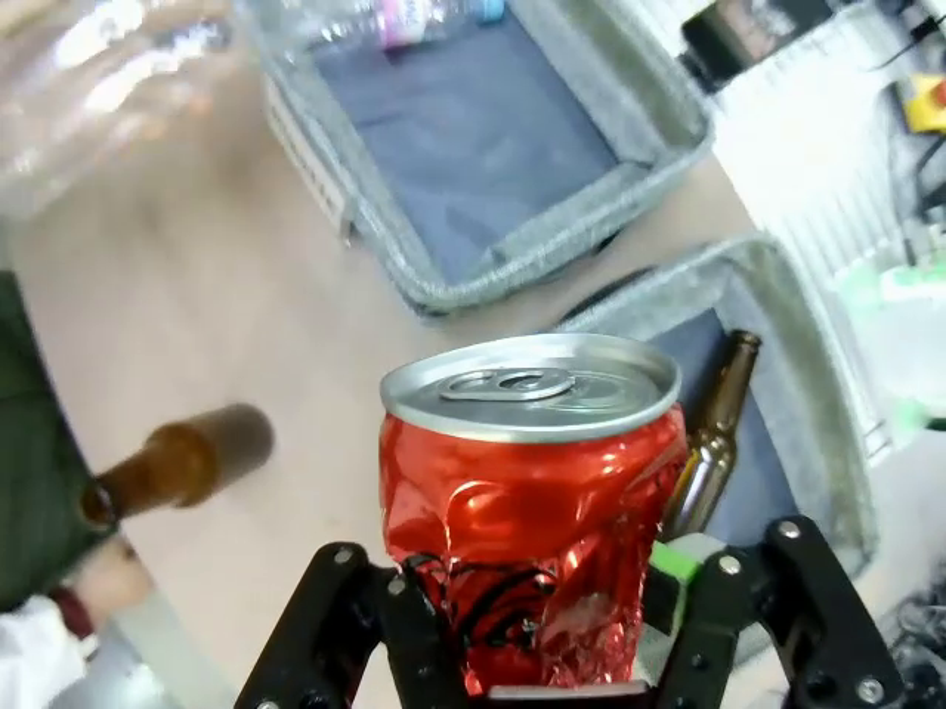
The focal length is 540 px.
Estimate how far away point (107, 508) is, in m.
0.204
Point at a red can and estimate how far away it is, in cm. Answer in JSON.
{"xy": [534, 451], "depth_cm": 9.6}
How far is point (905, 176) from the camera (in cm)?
51.2
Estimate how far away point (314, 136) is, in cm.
27.6
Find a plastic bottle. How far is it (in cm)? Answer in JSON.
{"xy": [349, 25], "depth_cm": 31.8}
